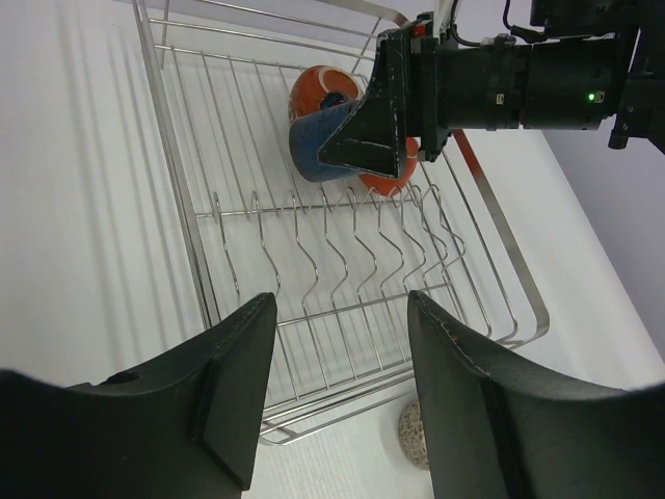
### Of the spot at pixel (287, 120) and the spot at pixel (604, 103), which sits deeper in the scene?
The spot at pixel (287, 120)

### Find the real distance, not the image one, between the spot at pixel (355, 15) and the spot at pixel (287, 120). In inches, please.
7.9 in

### depth from camera for the spot at pixel (355, 15)
In inches, please.
21.6 in

### what is distance of the spot at pixel (53, 150) to the camera
In inches, please.
13.3 in

### Can you tell how far the spot at pixel (51, 172) is from the camera? In inches, please.
13.0 in

### For the spot at pixel (403, 122) and the spot at pixel (179, 22), which is farther from the camera?
The spot at pixel (179, 22)

